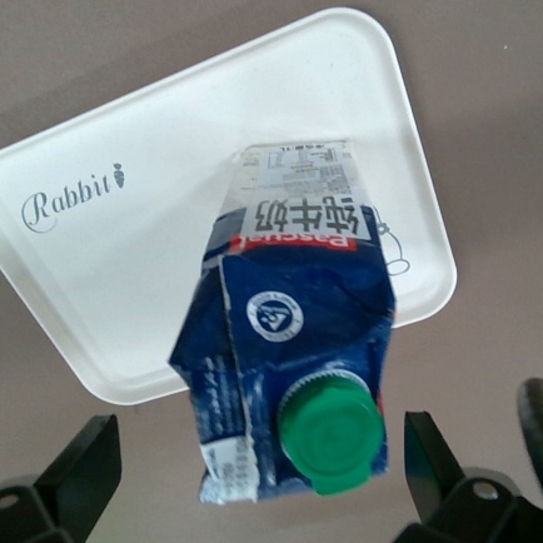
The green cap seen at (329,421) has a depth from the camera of 12.2 cm.
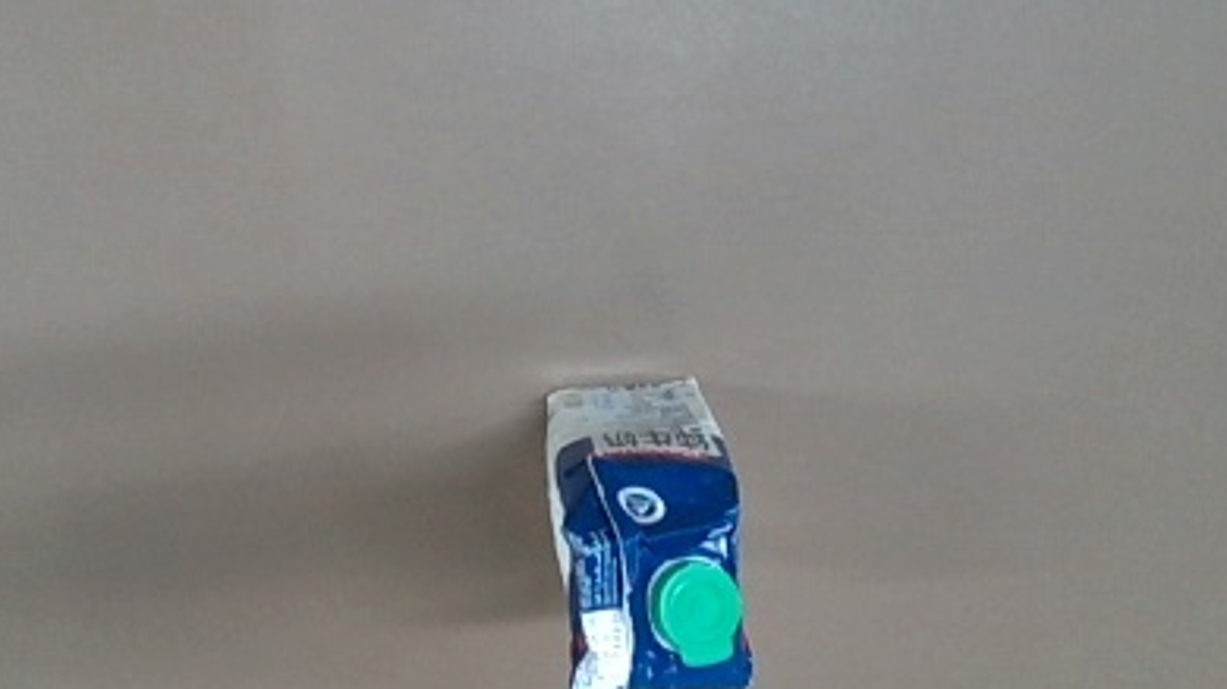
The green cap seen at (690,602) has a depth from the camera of 42.9 cm.
